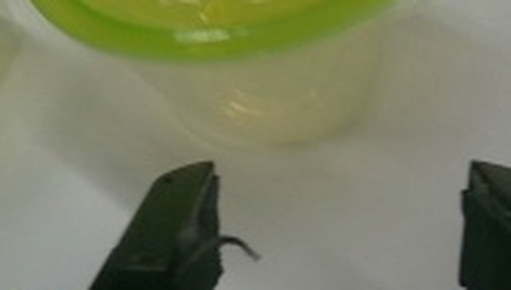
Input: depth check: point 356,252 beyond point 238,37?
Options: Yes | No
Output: Yes
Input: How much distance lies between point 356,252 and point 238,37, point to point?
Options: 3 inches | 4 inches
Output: 3 inches
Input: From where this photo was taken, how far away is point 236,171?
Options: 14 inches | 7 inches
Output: 7 inches
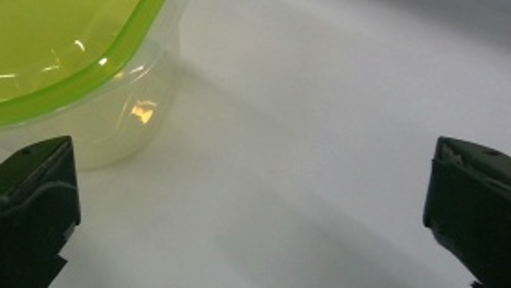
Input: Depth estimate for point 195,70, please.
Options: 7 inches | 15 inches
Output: 7 inches
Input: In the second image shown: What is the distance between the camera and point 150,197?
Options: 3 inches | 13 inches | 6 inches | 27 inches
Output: 6 inches
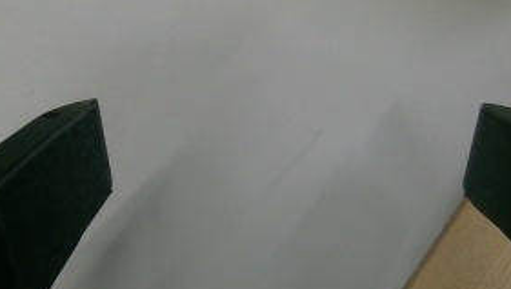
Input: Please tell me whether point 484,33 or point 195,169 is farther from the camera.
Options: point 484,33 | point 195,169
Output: point 484,33
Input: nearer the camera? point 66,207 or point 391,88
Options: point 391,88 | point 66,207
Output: point 66,207
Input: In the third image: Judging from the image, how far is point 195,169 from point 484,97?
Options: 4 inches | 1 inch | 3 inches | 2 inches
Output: 4 inches
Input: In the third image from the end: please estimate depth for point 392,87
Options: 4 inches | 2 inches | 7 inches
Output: 7 inches
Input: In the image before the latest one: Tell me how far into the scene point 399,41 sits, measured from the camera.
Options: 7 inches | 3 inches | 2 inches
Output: 7 inches
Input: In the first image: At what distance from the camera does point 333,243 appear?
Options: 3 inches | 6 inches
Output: 6 inches
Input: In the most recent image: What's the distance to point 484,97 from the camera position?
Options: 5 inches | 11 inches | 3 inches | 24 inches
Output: 5 inches
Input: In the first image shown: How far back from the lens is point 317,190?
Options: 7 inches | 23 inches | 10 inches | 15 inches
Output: 7 inches
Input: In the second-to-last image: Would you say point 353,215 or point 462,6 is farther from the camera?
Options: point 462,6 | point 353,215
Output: point 462,6
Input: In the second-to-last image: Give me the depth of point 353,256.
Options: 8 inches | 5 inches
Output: 5 inches
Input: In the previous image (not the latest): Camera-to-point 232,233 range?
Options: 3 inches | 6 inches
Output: 6 inches
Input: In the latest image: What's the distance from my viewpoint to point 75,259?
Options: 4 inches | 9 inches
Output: 4 inches
